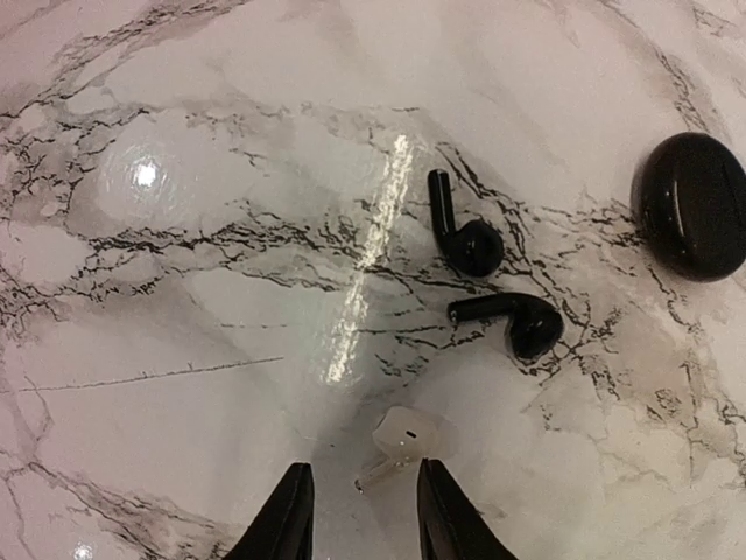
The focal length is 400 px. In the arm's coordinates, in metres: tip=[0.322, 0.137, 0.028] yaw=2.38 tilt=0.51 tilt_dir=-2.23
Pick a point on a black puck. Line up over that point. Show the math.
Black puck: at (691, 205)
Spot straight below the gripper: (370, 452)
Error right in the image ≈ 0.101 m
Error up in the image ≈ 0.073 m
Image right, in the arm's axes = (cos(yaw), sin(yaw)) = (cos(2.38), sin(2.38)) = (-0.724, 0.690)
Image up, in the arm's axes = (-sin(yaw), cos(yaw)) = (-0.690, -0.724)
Move = error right × image right + error up × image up = 0.101 × (-0.724, 0.690) + 0.073 × (-0.690, -0.724) = (-0.123, 0.017) m
New position = tip + move = (0.322, 0.137) + (-0.123, 0.017) = (0.199, 0.154) m
Distance to move = √((-0.123)² + 0.017²) = 0.124 m
Lined up before the move (within 0.02 m)? 0.124 ≥ 0.02, so no
